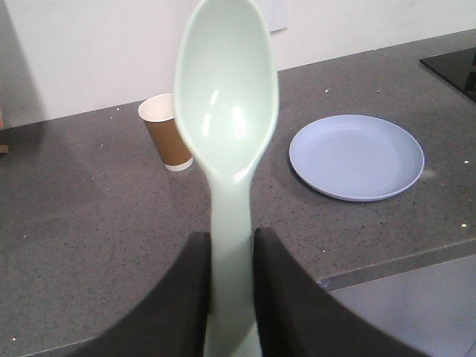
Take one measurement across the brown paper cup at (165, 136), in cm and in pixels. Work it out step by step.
Physical span ≈ 14.3 cm
Edges: (153, 97), (177, 170)
Apparent span = √((177 − 153)² + (170 − 97)²) = 77 px
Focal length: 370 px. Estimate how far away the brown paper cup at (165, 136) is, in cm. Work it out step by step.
Distance from the camera = focal length × physical span / apparent span = 370 × 14.3 / 77 = 68.7 cm
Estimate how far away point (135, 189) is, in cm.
68.8
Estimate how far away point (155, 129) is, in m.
0.633
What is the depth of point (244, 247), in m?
0.113
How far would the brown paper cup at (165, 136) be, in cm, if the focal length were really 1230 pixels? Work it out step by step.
Distance from the camera = focal length × physical span / apparent span = 1230 × 14.3 / 77 = 228.4 cm
